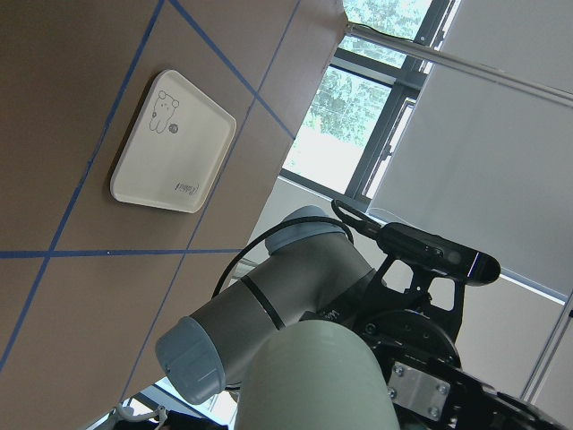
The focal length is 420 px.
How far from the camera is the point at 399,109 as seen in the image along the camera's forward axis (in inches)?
100.52

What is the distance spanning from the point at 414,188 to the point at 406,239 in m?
2.12

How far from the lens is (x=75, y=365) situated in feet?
2.48

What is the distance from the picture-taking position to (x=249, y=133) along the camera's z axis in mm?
1002

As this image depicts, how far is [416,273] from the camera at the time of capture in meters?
0.33

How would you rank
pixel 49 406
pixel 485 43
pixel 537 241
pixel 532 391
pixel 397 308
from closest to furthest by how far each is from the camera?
pixel 397 308 < pixel 49 406 < pixel 532 391 < pixel 537 241 < pixel 485 43

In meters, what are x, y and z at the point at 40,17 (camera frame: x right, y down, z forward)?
(-0.254, -0.206, 0.426)

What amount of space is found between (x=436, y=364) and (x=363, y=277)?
0.19m

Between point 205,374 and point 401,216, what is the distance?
6.852ft

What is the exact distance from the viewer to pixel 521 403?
0.728 ft

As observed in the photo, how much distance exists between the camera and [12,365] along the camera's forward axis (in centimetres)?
60.6

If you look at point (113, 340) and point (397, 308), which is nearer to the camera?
point (397, 308)

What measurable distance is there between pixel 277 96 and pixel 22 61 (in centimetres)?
68.6

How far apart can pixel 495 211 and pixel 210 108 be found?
1.90 m

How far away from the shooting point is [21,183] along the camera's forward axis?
1.615 feet

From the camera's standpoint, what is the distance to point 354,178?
2599 mm

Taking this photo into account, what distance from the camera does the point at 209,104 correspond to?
2.568ft

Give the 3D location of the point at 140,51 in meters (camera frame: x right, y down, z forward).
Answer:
(-0.202, -0.228, 0.573)

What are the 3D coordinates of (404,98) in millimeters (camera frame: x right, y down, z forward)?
(722, -724, 2552)

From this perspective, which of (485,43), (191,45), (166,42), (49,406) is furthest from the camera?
(485,43)

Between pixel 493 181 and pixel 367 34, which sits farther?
pixel 493 181

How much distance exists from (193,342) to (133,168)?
14.17 inches

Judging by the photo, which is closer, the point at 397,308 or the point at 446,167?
the point at 397,308
